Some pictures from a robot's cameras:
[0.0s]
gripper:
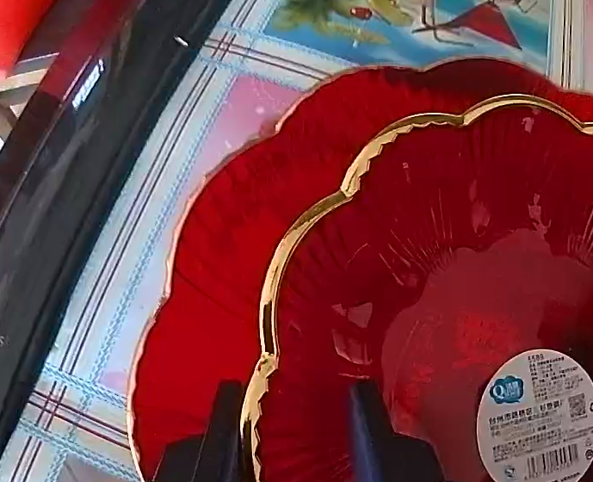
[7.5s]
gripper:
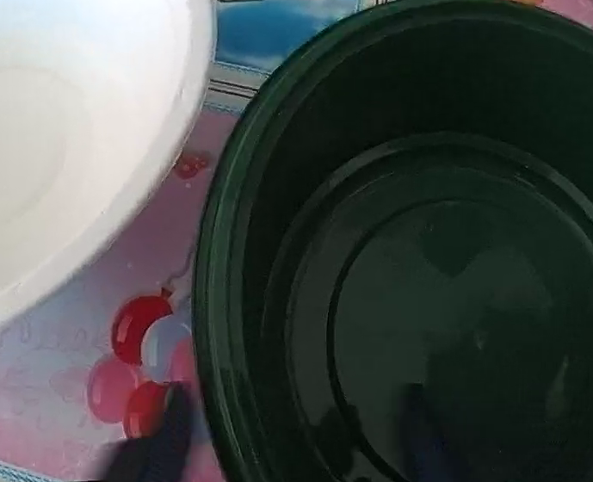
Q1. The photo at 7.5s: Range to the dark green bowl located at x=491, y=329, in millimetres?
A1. 161

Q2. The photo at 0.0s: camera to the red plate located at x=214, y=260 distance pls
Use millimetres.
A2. 124

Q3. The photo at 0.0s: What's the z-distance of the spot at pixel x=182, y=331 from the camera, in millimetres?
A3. 119

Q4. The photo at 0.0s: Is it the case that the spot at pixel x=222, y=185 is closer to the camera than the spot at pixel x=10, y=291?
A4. yes

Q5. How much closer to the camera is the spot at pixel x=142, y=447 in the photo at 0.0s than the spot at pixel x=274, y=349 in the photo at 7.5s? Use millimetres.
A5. 30

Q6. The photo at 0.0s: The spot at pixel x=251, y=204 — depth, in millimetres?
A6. 128

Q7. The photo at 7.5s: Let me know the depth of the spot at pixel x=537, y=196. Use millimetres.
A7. 176

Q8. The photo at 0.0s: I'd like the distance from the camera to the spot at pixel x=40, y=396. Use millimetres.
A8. 147

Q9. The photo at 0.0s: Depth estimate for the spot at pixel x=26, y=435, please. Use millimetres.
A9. 142

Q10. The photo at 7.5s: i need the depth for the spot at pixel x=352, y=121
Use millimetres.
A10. 141

